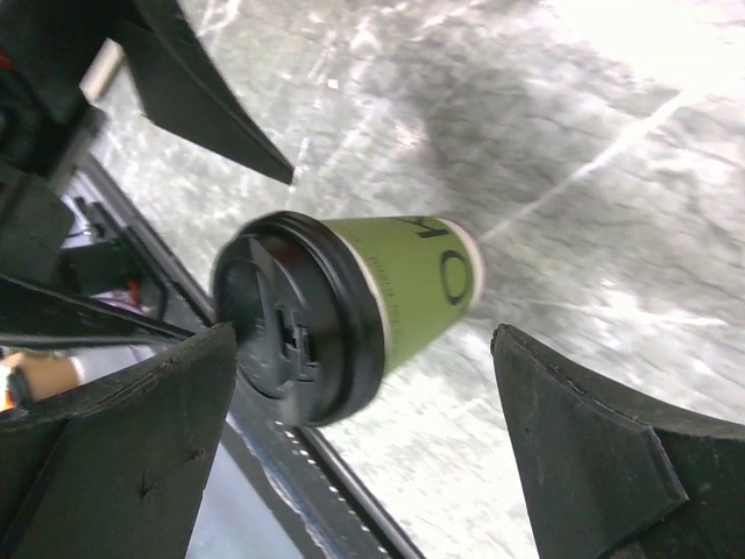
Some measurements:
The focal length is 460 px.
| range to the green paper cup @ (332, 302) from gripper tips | 1.8 centimetres |
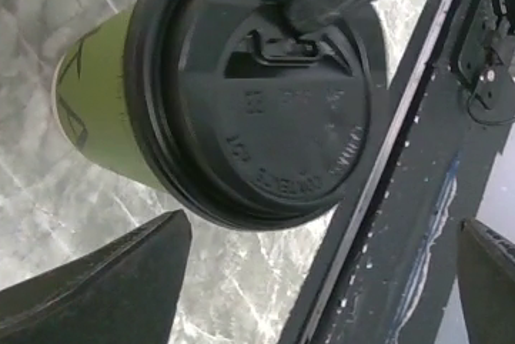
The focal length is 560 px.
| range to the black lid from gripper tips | 3.5 centimetres |
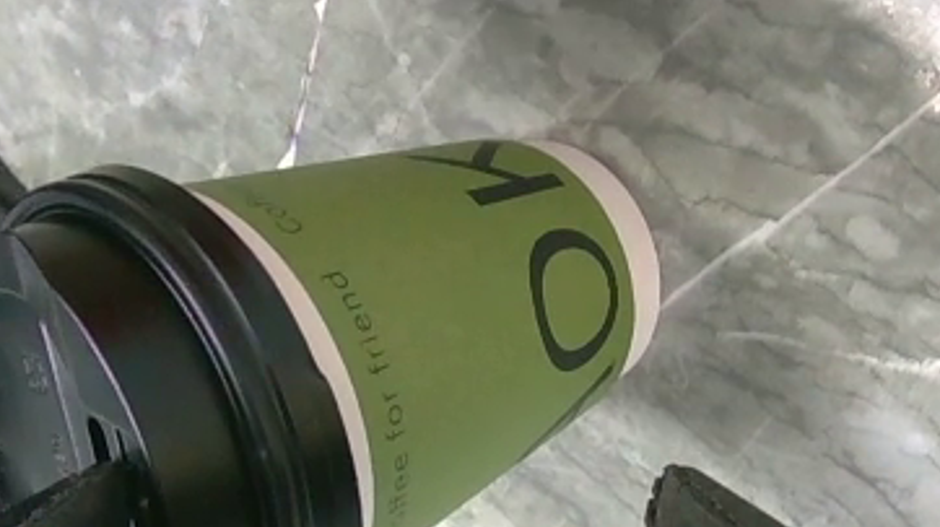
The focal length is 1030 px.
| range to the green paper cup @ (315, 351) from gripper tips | 2.3 centimetres |
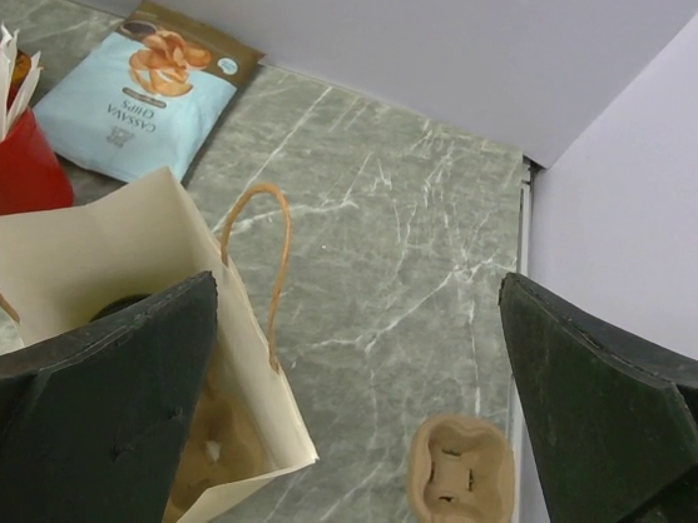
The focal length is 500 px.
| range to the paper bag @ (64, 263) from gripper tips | 28.9 centimetres |
